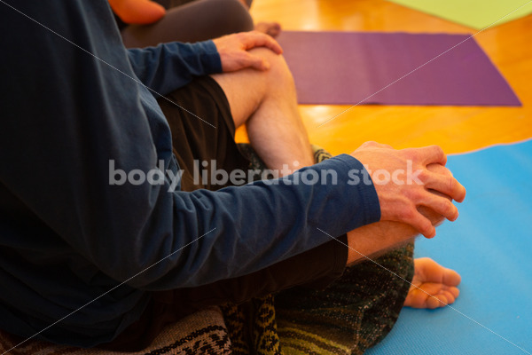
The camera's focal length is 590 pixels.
the purple yoga mat at pixel (391, 63) depth (from camera) ... 7.6 feet.
range to the point at (311, 60) ... 7.7 feet.
the point at (418, 177) depth (from camera) ... 3.6 feet.
camera distance difference the point at (418, 39) vs the point at (48, 300) ... 5.1 feet.
point-to-point distance the purple yoga mat at pixel (391, 63)–the point at (418, 39) ... 1.0 feet.
direct distance the point at (418, 177)–the point at (311, 60) ... 4.4 feet.
